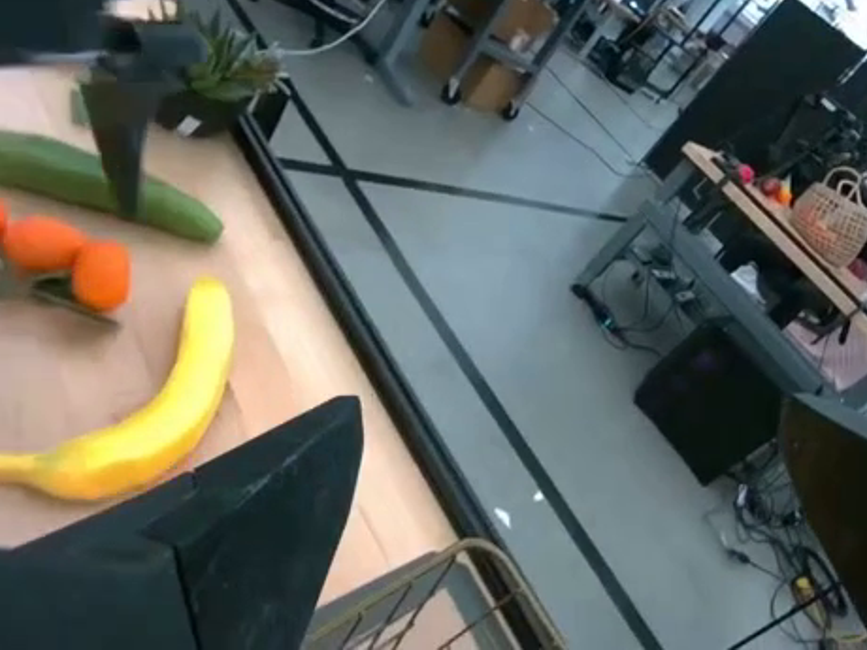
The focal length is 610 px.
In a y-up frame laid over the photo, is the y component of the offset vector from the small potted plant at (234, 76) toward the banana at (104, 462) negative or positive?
negative
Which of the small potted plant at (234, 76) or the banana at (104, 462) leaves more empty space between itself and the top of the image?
the banana
